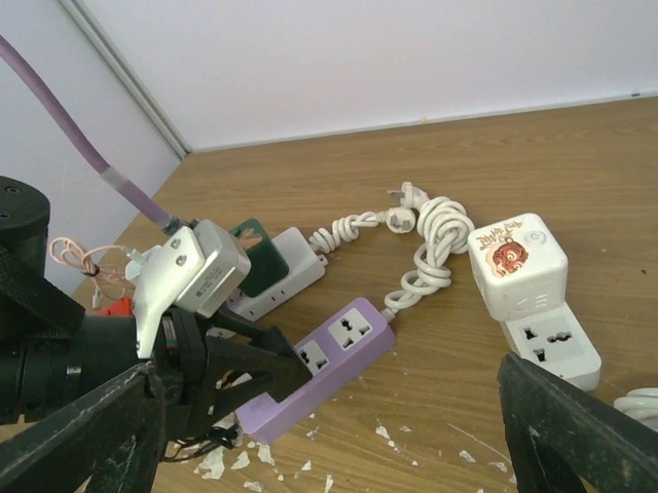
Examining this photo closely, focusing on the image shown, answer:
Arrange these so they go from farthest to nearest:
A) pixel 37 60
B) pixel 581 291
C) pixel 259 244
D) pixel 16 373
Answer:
1. pixel 37 60
2. pixel 259 244
3. pixel 581 291
4. pixel 16 373

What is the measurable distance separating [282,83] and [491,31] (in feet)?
1.08

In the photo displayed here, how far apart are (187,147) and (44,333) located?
2.471ft

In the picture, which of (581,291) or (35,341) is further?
(581,291)

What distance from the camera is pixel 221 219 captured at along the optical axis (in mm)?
640

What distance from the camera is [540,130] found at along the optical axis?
0.50 meters

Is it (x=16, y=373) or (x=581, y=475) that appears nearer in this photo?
(x=581, y=475)

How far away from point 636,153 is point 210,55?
0.63 meters

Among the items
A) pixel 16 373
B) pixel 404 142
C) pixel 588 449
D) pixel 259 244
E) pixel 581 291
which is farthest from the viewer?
pixel 404 142

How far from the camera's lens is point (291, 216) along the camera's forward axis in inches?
22.59

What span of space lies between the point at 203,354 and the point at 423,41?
0.50 m

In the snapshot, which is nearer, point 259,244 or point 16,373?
point 16,373

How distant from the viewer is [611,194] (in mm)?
400

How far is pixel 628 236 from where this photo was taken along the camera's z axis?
1.191 ft

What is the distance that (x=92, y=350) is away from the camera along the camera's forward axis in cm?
21.3

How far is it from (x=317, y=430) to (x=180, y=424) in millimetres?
153

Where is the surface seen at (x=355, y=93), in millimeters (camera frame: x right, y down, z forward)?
(39, -245, 637)

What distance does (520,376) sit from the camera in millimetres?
83

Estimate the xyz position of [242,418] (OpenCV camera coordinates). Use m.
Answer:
(-0.078, 0.150, 0.353)

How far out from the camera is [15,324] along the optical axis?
7.34 inches

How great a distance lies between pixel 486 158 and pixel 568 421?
0.48 m

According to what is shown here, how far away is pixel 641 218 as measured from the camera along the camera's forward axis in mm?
371

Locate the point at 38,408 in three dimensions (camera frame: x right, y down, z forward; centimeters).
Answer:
(-14.7, 8.1, 20.0)
